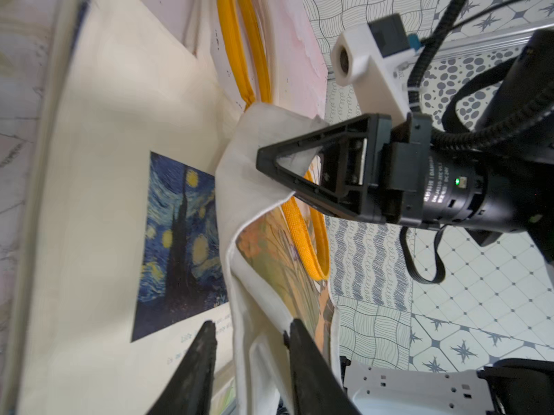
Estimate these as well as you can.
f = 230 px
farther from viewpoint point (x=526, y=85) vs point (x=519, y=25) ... point (x=519, y=25)
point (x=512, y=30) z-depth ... 62.7cm
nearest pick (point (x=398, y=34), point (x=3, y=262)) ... point (x=3, y=262)
